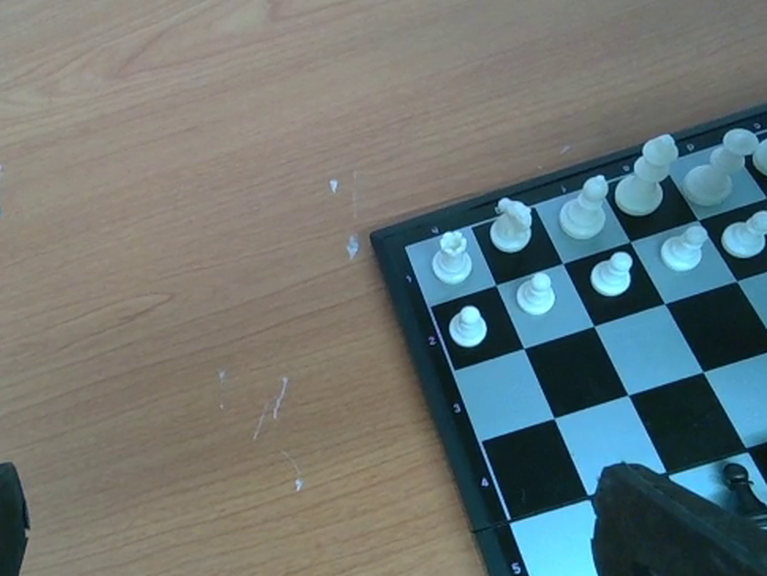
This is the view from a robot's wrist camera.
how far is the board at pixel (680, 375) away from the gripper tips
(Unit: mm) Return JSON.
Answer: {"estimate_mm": 219}
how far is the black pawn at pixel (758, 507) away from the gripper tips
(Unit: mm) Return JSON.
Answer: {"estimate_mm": 212}
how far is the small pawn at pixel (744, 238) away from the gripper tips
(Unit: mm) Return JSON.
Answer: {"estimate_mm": 253}
